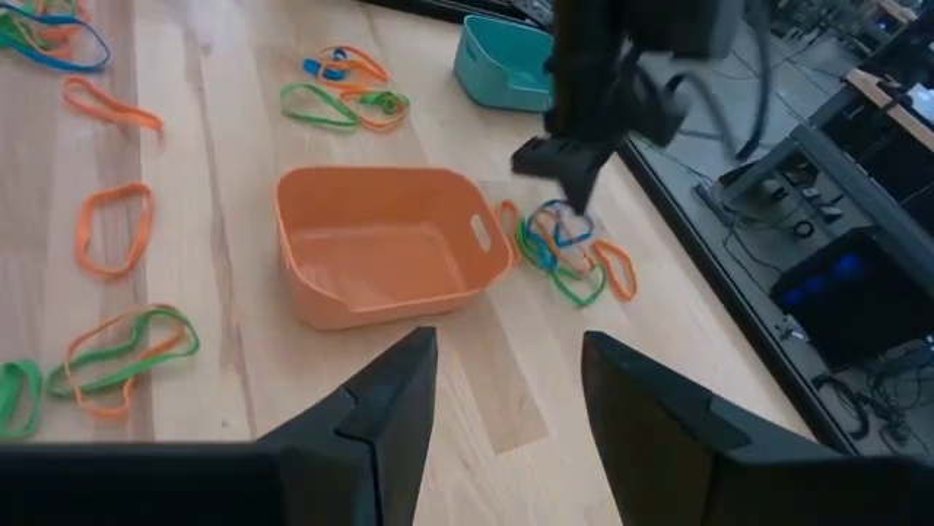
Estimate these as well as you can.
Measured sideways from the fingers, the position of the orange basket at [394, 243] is seven centimetres left.
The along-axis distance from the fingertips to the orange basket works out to twenty-seven centimetres.
